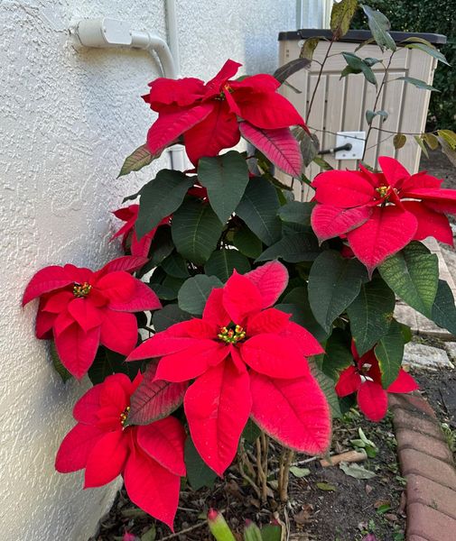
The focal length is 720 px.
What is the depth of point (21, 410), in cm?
124.6
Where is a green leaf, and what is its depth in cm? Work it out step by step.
Position in the image: (333, 286)
Edges: (321, 325), (341, 256)
Span in pixels = sqrt((341 - 321)**2 + (325 - 256)**2) = 72 px
Physical span ~ 12.0 cm
Depth = focal length * physical span / span in pixels = 720 * 12.0 / 72 = 120.0 cm
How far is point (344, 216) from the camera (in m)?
1.186
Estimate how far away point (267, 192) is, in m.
1.320
